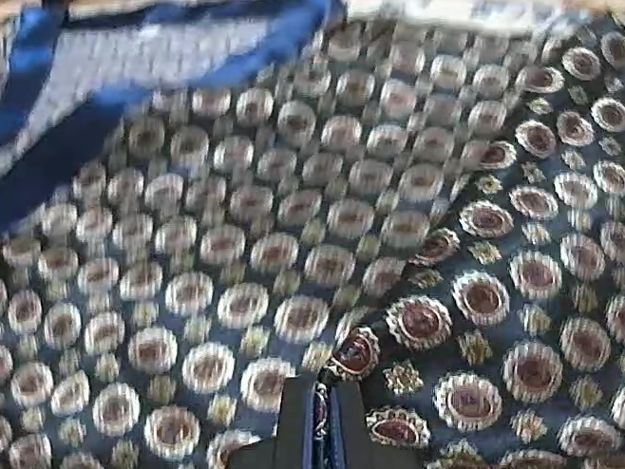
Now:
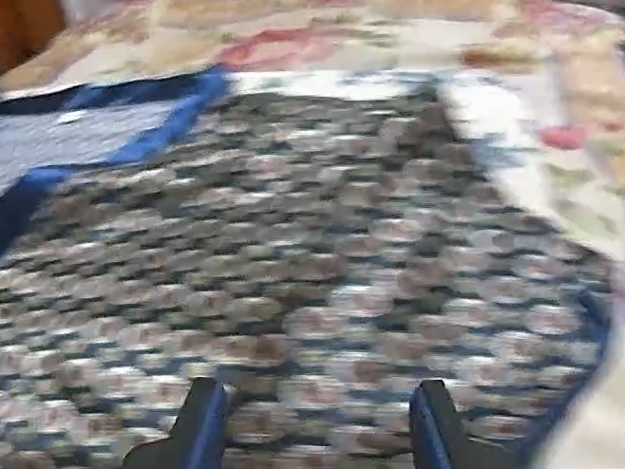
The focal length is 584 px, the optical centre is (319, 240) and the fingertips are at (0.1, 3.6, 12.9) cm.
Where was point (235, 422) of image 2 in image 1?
[359, 420]
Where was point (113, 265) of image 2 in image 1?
[198, 210]
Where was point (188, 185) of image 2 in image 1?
[293, 117]
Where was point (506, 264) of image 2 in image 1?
out of view
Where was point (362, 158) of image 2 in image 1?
[504, 99]
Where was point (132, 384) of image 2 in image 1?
[222, 372]
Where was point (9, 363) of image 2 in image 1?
[57, 329]
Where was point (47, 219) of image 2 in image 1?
[116, 149]
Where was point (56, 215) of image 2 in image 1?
[127, 145]
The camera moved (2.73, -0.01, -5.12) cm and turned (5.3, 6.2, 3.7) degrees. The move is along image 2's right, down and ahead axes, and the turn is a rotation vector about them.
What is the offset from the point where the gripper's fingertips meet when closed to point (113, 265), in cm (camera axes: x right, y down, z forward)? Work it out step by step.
In image 1: (198, 210)
Lens distortion: too large to triangulate
Depth: about 24.9 cm
Right of the camera: about -9.2 cm
Down from the camera: about 1.1 cm
From the fingertips = (right, down, depth) - fingertips = (-9.2, 1.1, 24.9) - (0.1, 3.6, 12.9) = (-9.3, -2.5, 12.0) cm
Is that point where the fingertips would close? no
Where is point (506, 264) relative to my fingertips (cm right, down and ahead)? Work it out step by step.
In image 1: out of view, so can't triangulate
Depth: about 22.9 cm
Right of the camera: about 7.6 cm
Down from the camera: about 1.0 cm
From the fingertips = (right, down, depth) - fingertips = (7.6, 1.0, 22.9) - (0.1, 3.6, 12.9) = (7.5, -2.6, 10.0) cm
Is that point where the fingertips would close? no
